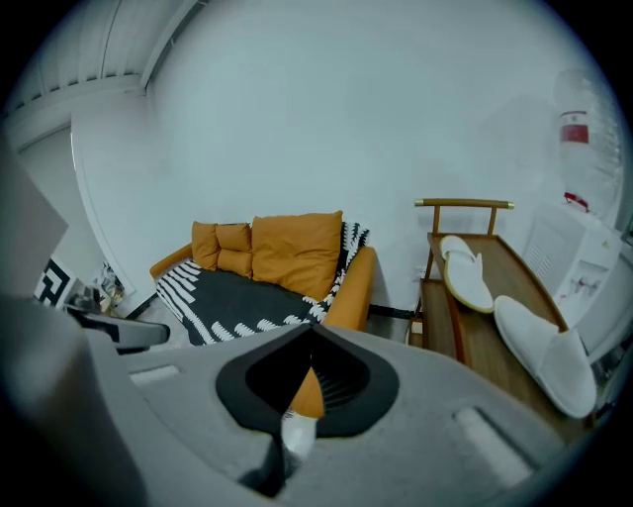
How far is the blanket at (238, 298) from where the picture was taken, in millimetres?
719 millimetres
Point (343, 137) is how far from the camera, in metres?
0.523 metres
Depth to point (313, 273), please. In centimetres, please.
61.2 centimetres
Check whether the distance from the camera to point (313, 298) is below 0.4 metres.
no
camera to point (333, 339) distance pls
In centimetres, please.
8.1 centimetres
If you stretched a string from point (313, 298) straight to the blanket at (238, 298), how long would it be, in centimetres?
40.2 centimetres
